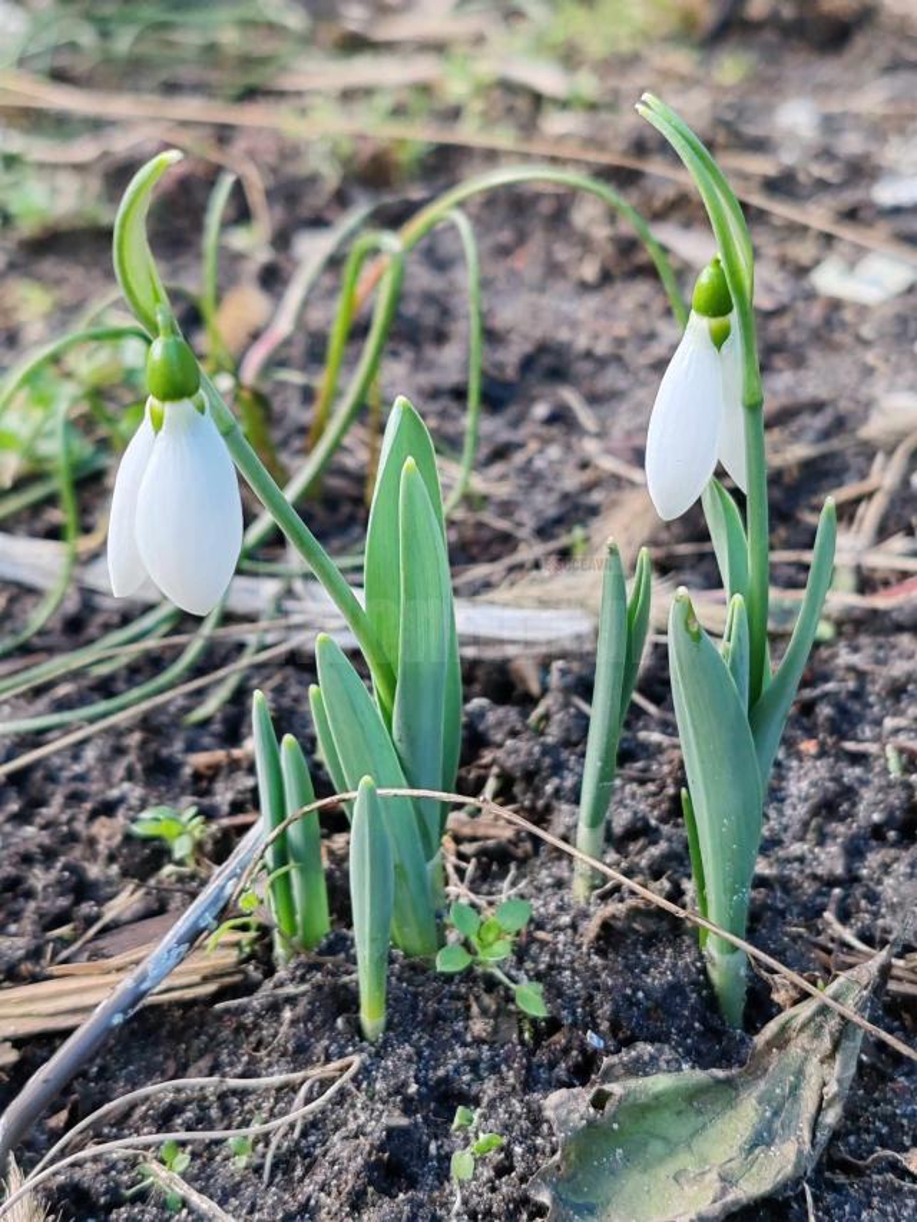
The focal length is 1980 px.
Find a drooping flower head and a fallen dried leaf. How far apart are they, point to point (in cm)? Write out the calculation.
Drooping flower head: at (176, 490), depth ≈ 21.5 cm
Fallen dried leaf: at (708, 1123), depth ≈ 24.5 cm
Difference in the image plane ≈ 9.8 cm
Depth difference = 24.5 - 21.5 = 3.0 cm
Straight-line distance = √(difference in the image plane² + depth difference²) = √(9.8² + 3.0²) = 10.2 cm
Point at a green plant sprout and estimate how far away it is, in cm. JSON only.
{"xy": [738, 668], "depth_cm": 24.2}
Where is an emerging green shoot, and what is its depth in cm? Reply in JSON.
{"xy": [611, 701], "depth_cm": 25.4}
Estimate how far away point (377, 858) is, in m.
0.241
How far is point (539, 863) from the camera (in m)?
0.288
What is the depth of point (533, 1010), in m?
0.256
